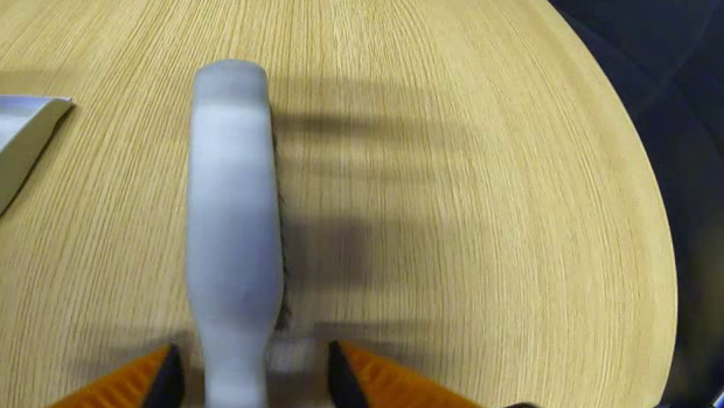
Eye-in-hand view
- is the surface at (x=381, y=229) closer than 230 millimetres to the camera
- yes
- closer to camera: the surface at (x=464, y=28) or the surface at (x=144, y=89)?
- the surface at (x=144, y=89)
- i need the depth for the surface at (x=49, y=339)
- about 106 millimetres
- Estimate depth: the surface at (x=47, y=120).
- about 134 millimetres
